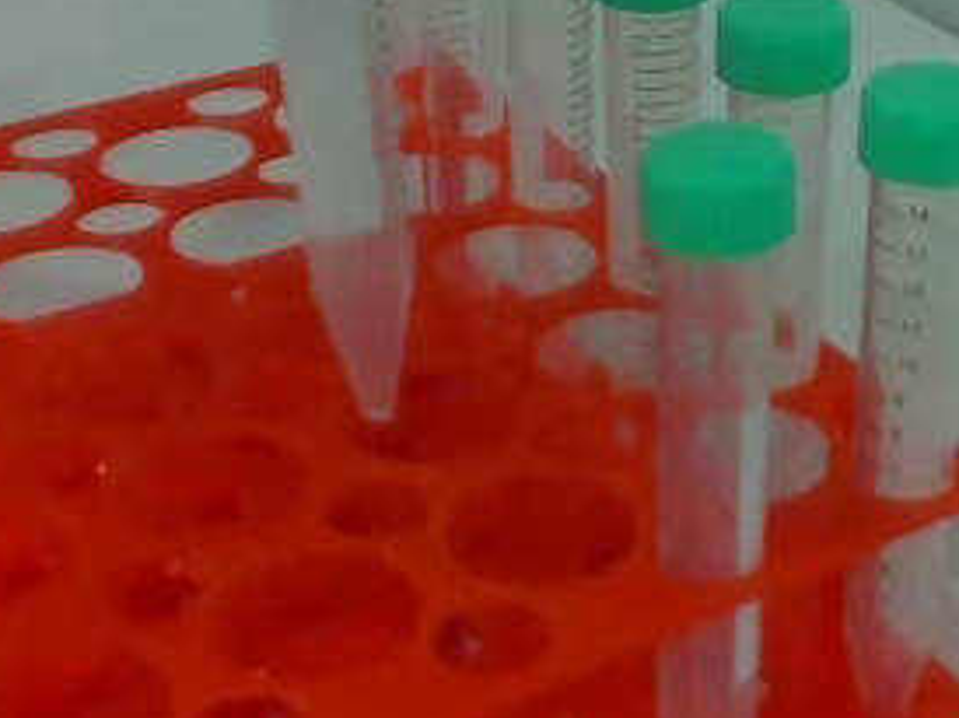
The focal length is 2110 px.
If the image is given a quarter turn clockwise, would the green cap seen at <719, 180> end up below or above the test tube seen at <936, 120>?
[1] below
[2] above
Answer: [2]
Using only one horizontal arrow key, which one, left or right, walks a crosshair from the green cap seen at <719, 180> onto the test tube?
[1] right
[2] left
Answer: [1]
